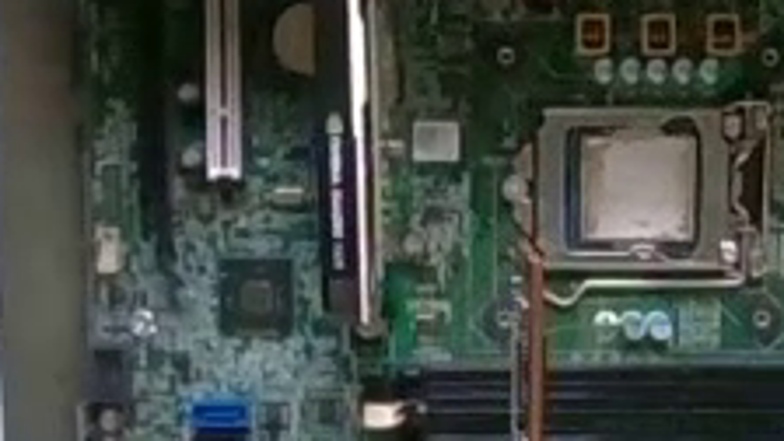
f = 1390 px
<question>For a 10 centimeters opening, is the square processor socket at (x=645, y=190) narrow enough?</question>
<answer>yes</answer>
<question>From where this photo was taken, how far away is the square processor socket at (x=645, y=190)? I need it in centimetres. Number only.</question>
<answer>39.1</answer>
